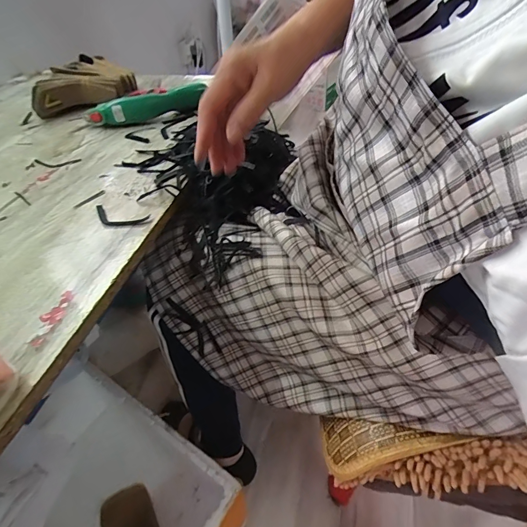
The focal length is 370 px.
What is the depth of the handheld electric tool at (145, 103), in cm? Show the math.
Opposite edges: (85, 116), (203, 92)
Actual span across the view ≈ 20.7 cm
Span in the image = √((203 − 85)² + (116 − 92)²) = 120 px
Distance = focal length × actual span ÷ span in the image = 370 × 20.7 ÷ 120 = 63.8 cm
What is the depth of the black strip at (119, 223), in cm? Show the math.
Opposite edges: (96, 210), (148, 220)
Actual span across the view ≈ 6.3 cm
Span in the image = √((148 − 96)² + (220 − 210)²) = 53 px
Distance = focal length × actual span ÷ span in the image = 370 × 6.3 ÷ 53 = 44.0 cm
